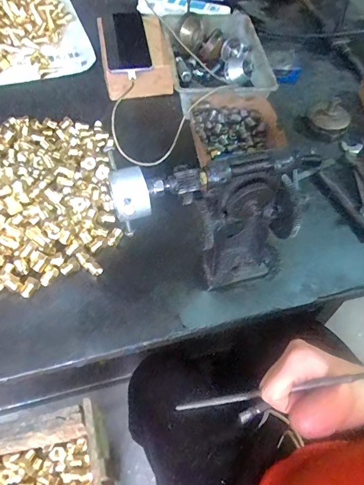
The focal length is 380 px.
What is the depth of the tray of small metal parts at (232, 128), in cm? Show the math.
Edge pixels: (191, 134), (276, 113)
Real size ≈ 14.4 cm
Size in the image = √((276 − 191)² + (134 − 113)²) = 88 px
Depth = focal length × real size / size in the image = 380 × 14.4 / 88 = 62.2 cm
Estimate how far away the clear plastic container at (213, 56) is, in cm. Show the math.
Edge pixels: (164, 17), (276, 89)
Real size ≈ 24.5 cm
Size in the image = √((276 − 164)² + (89 − 17)²) = 133 px
Depth = focal length × real size / size in the image = 380 × 24.5 / 133 = 70.0 cm
